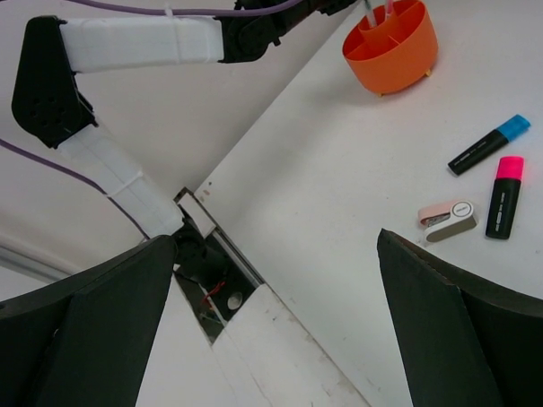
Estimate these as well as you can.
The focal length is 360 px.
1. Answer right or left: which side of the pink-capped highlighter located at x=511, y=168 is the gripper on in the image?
Left
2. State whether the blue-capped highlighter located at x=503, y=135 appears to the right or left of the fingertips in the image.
Right
